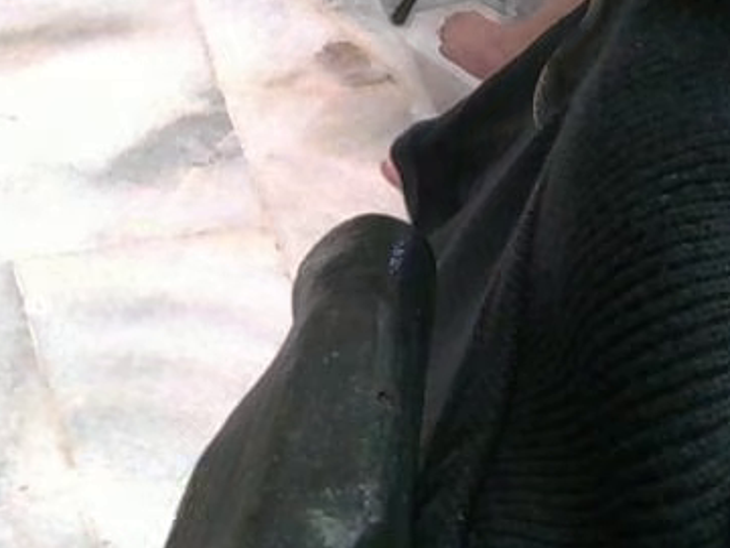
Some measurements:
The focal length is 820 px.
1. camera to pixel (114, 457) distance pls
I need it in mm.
770 mm.
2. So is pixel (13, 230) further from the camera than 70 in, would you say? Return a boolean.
False
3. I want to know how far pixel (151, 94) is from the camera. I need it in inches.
38.8 in.
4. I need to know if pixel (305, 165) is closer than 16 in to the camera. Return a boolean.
False
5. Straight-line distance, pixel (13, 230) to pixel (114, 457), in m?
0.250 m.
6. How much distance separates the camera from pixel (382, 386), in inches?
2.4 in.
